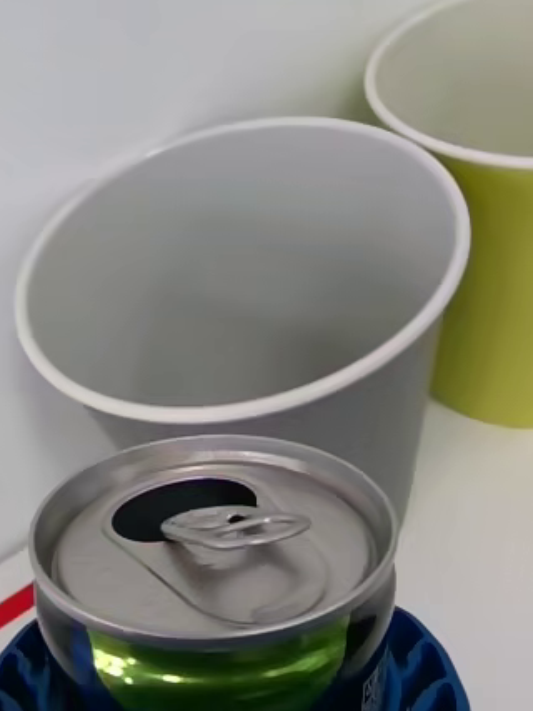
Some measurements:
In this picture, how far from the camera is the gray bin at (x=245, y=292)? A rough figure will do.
0.43 m.

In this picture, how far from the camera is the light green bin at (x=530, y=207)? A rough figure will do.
0.33 m.

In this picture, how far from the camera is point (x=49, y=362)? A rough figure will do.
0.27 m.

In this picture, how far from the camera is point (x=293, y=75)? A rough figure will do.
0.40 m.

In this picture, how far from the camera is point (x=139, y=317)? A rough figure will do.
0.40 m.

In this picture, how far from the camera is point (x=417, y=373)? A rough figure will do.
0.29 m.

